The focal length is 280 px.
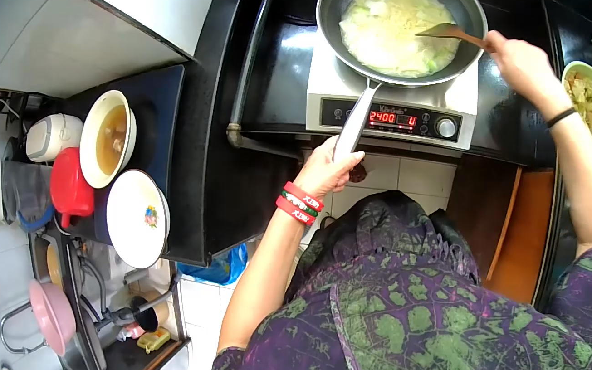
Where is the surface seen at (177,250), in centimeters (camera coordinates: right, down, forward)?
(-28.2, 13.8, 59.6)

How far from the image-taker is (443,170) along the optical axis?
118.0 centimetres

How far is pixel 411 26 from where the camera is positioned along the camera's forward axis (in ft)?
1.618

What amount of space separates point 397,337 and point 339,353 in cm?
4.5

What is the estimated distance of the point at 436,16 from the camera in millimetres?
477

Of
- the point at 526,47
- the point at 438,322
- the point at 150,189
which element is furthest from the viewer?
the point at 150,189

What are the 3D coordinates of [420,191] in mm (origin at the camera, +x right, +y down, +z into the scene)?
(591, 21, 1238)

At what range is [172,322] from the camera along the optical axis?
1505mm

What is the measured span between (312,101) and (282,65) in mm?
208

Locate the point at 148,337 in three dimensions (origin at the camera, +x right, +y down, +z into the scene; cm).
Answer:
(-99.6, 88.5, 140.0)

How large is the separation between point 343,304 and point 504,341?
13.6 centimetres

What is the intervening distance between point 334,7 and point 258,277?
1.730 ft

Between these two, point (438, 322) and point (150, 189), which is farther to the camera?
point (150, 189)

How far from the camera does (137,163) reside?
1.847 ft

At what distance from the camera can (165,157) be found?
553 mm

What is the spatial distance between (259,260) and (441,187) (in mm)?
1126

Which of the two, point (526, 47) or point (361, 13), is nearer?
point (526, 47)

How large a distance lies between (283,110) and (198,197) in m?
0.300

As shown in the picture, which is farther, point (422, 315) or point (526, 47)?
point (526, 47)

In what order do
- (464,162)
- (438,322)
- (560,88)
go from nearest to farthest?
(438,322), (560,88), (464,162)

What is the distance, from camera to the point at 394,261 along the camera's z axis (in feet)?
0.988

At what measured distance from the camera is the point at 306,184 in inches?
14.48

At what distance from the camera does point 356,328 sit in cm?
18.7
